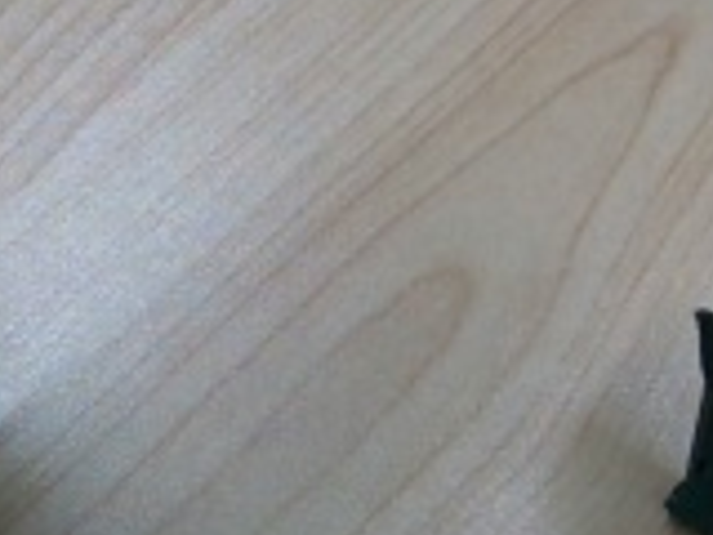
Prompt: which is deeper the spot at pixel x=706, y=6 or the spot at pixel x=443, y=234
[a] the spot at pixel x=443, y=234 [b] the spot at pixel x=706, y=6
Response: b

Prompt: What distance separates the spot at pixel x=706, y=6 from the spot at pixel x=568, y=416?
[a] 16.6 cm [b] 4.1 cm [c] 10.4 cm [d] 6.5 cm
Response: d

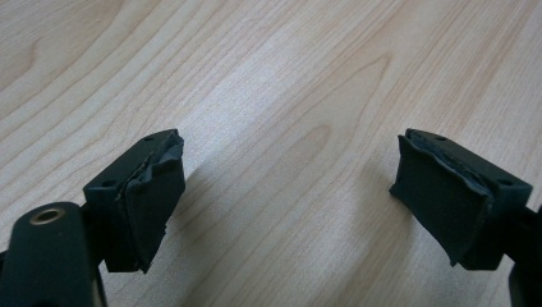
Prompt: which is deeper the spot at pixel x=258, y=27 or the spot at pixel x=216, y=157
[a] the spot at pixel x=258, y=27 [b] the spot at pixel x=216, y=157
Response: a

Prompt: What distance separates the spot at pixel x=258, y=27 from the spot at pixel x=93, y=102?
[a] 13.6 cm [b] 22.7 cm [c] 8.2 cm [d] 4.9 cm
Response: c

